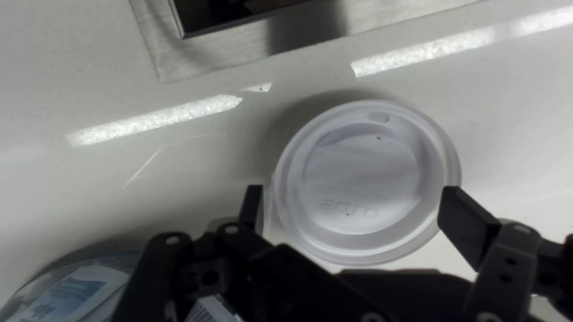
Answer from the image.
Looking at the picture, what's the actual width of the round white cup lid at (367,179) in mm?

The width of the round white cup lid at (367,179) is 80 mm.

